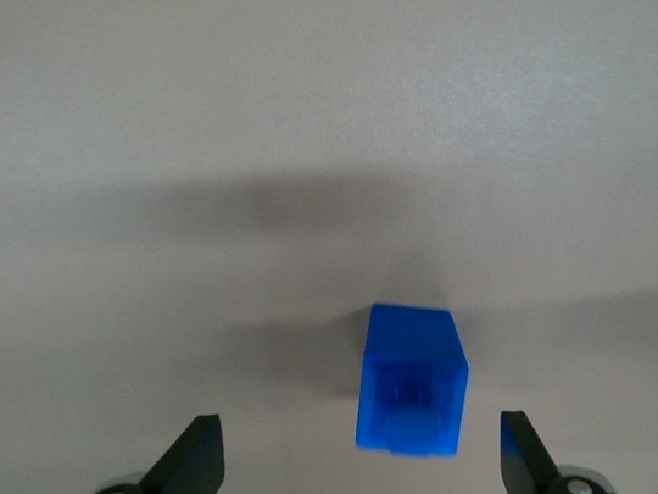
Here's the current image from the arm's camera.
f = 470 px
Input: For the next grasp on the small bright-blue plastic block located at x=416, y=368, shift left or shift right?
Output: right
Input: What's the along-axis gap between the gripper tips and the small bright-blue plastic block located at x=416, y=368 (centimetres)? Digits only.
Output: 4.1
